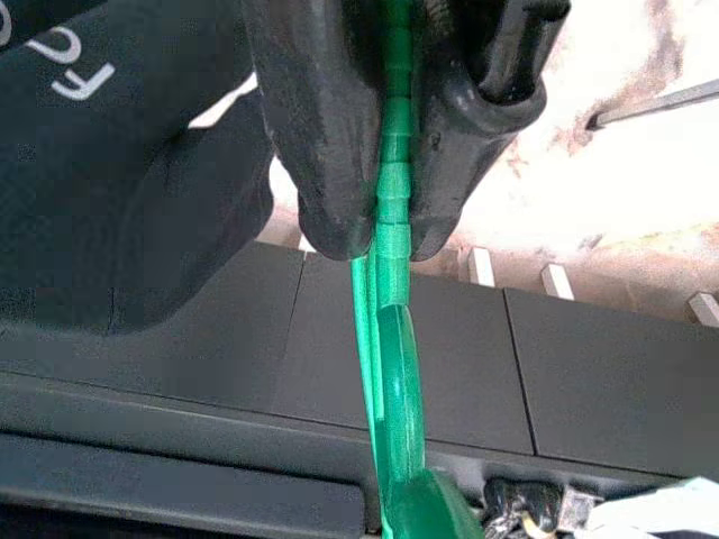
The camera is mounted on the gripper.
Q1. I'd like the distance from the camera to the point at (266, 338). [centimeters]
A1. 66.6 centimeters

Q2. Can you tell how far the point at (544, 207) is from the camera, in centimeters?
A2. 100.9 centimeters

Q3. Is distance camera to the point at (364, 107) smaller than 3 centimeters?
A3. no

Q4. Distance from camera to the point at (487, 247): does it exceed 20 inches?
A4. yes

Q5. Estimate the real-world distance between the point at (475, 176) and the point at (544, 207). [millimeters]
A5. 1030 millimeters

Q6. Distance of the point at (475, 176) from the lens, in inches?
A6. 2.7 inches

